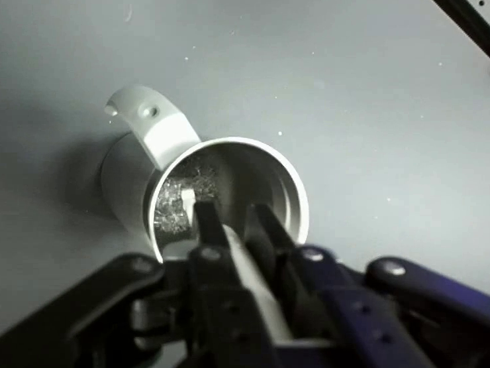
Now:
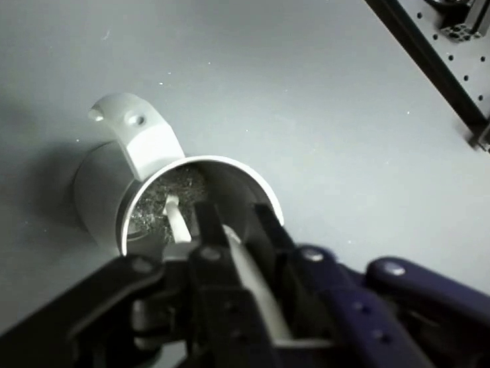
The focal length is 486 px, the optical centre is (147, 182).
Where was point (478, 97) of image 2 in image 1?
out of view
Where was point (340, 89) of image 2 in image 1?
[367, 47]
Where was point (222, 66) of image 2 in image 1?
[246, 35]
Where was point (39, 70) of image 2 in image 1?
[66, 57]
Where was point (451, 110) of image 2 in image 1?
[485, 57]
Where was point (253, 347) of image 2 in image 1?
on the gripper
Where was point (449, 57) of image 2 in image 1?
[479, 2]
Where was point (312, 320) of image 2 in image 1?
on the gripper
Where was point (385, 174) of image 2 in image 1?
[420, 129]
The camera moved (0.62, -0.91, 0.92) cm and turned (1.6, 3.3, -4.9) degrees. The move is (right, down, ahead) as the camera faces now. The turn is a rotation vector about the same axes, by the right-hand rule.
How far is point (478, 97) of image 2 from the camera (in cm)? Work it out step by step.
Match in image 1: out of view, so can't triangulate
Estimated depth: about 54.5 cm
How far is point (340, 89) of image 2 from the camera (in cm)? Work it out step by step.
Match in image 1: (367, 47)
Lens distortion: small
Without the rotation = (367, 47) rotated by (-1.6, -3.3, 4.9) degrees = (342, 82)
Parallax in y = 82 - 89 = -7 px, too small to triangulate
Estimated depth: about 50.7 cm
